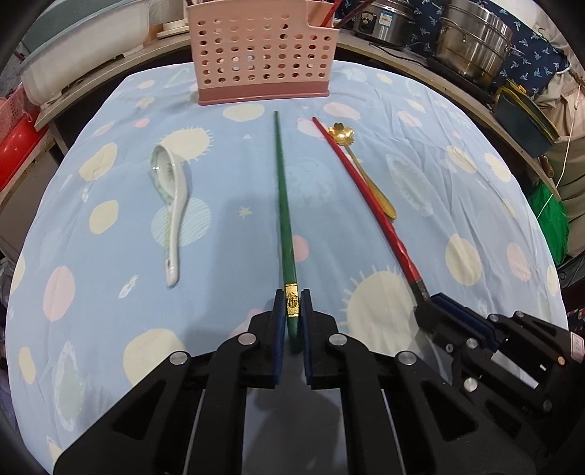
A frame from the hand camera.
From the viewpoint of this photo, the spot at (x=308, y=371) is 6.8cm away.
The additional distance from the camera to the spot at (x=327, y=173), beyond the spot at (x=200, y=247), is 4.3cm.
Subtracting the depth of the spot at (x=135, y=278) from that of the spot at (x=324, y=171) gives 6.2cm.
In this photo, of the spot at (x=235, y=303) and the spot at (x=437, y=243), the more distant one is the spot at (x=437, y=243).
A straight line from the spot at (x=437, y=243) to the spot at (x=327, y=173) would be 11.1cm long.
